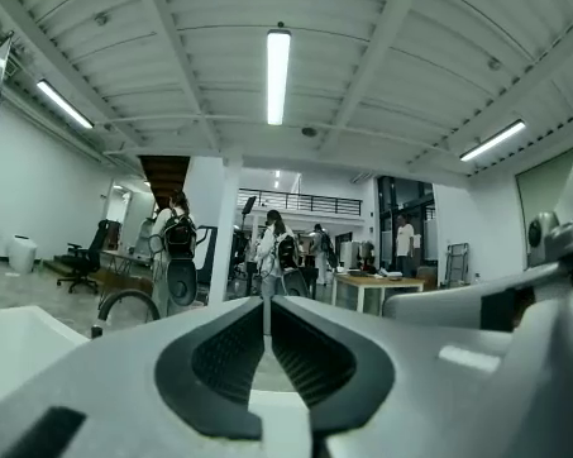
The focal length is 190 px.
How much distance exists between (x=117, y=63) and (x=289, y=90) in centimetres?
218.4

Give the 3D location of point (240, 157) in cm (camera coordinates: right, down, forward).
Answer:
(-78.7, -125.2, 312.2)

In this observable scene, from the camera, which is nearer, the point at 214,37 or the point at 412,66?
the point at 214,37

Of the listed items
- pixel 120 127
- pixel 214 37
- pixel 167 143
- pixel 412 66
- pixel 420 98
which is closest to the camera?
pixel 214 37

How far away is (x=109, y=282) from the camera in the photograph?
2.48 meters

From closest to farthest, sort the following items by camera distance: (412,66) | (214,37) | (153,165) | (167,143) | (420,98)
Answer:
(214,37)
(412,66)
(420,98)
(167,143)
(153,165)

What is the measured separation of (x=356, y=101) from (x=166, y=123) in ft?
9.70

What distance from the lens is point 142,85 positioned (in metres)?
1.67

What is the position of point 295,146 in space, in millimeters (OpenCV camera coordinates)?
(181, -1484, 3239)

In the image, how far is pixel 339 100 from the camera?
2082 millimetres

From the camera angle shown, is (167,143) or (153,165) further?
(153,165)

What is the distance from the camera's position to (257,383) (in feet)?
4.24

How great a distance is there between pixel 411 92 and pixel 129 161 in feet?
18.43

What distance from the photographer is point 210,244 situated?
10.654 feet

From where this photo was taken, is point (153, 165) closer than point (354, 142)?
No

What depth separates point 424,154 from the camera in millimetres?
3053

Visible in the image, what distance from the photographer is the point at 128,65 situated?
1301mm

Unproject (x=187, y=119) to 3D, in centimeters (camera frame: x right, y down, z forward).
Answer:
(-155.9, -173.9, 249.5)

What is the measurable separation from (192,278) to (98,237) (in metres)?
2.19

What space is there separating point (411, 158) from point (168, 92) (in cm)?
434.9

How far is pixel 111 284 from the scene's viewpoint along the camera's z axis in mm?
2499

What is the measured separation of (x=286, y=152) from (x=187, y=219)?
2.22 metres

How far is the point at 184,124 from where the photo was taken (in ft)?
8.57
